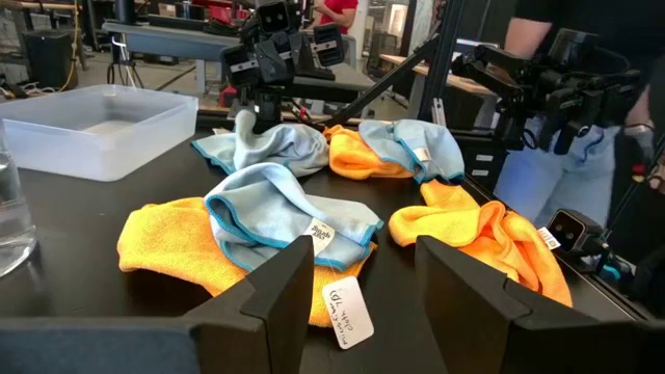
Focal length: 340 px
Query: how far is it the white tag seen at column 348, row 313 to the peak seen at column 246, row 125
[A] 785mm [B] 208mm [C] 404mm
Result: [C]
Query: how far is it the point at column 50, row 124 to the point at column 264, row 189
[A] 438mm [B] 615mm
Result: [A]
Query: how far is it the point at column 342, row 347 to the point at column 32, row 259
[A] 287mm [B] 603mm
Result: [A]
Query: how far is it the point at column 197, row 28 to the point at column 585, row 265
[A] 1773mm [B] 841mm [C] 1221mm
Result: [C]
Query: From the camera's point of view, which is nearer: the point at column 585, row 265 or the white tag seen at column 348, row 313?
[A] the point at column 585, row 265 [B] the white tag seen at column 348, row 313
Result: [B]
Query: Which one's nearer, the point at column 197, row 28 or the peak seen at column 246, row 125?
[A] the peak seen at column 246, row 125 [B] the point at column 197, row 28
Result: [A]
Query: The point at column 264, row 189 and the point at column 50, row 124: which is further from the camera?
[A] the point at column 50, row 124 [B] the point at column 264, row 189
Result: [A]
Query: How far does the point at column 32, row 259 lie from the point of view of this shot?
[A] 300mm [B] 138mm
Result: [A]
